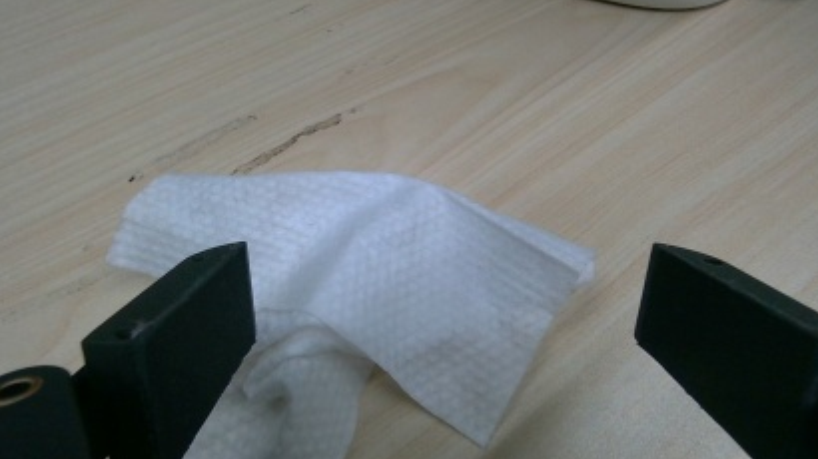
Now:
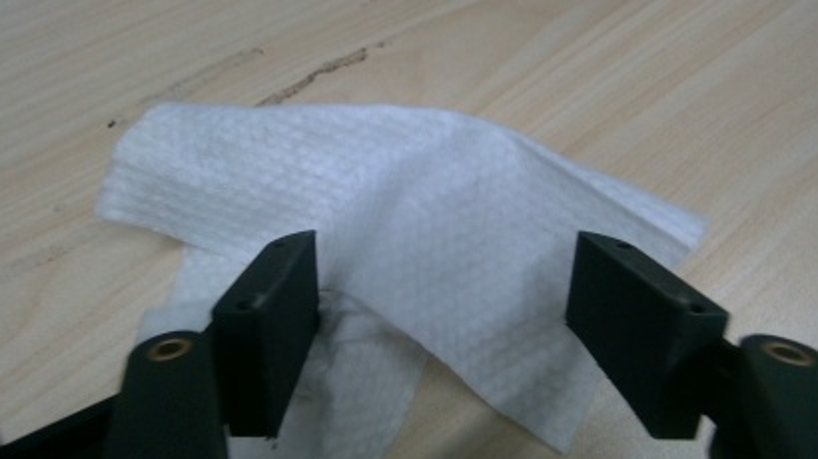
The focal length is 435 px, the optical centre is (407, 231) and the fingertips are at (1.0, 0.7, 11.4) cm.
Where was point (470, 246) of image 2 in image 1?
[408, 277]
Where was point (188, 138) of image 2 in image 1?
[184, 200]
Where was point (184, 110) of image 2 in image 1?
[182, 179]
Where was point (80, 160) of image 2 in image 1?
[105, 209]
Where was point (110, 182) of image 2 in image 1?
[120, 236]
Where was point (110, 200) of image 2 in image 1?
[118, 251]
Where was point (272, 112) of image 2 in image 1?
[251, 179]
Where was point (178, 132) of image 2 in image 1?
[176, 196]
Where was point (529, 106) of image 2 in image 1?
[472, 160]
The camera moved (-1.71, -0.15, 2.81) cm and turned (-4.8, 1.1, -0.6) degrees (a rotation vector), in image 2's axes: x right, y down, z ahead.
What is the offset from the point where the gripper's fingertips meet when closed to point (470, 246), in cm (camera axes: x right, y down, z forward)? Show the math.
Same point in image 1: (408, 277)
Lens distortion: small
Without the rotation = (408, 277) rotated by (4.8, -1.1, 0.6) degrees = (399, 240)
Shift in x = 399 - 470 = -71 px
Pixels from centre = 399 - 407 = -8 px
Depth = (focal length · move right - pixels from centre · move ahead) / shift = (435 · (-1.71) - (-8) · 2.81) / (-71) = (-743.85 - (-22.48)) / (-71) = -721.37 / (-71) = 10.2 cm
Right of the camera = (x - centre x) · depth / focal length = (470 - 407) · 10.2 / 435 = 1.5 cm
Down from the camera = (y - centre y) · depth / focal length = (246 - 231) · 10.2 / 435 = 0.4 cm
From the fingertips = (right, down, depth) - fingertips = (1.5, 0.4, 10.2) - (1.0, 0.7, 11.4) = (0.5, -0.3, -1.2) cm
Would the fingertips close on that exact spot? yes
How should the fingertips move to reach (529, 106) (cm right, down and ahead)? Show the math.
Same point in image 1: (472, 160)
Lens distortion: small
Without the rotation = (472, 160) rotated by (4.8, -1.1, 0.6) degrees = (465, 123)
Shift in x = 465 - 529 = -64 px
Pixels from centre = 465 - 407 = 58 px
Depth = (focal length · move right - pixels from centre · move ahead) / shift = (435 · (-1.71) - 58 · 2.81) / (-64) = (-743.85 - 162.98) / (-64) = -906.83 / (-64) = 14.2 cm
Right of the camera = (x - centre x) · depth / focal length = (529 - 407) · 14.2 / 435 = 4.0 cm
Down from the camera = (y - centre y) · depth / focal length = (106 - 231) · 14.2 / 435 = -4.1 cm
From the fingertips = (right, down, depth) - fingertips = (4.0, -4.1, 14.2) - (1.0, 0.7, 11.4) = (3.0, -4.8, 2.8) cm
Would the fingertips close on that exact spot? no
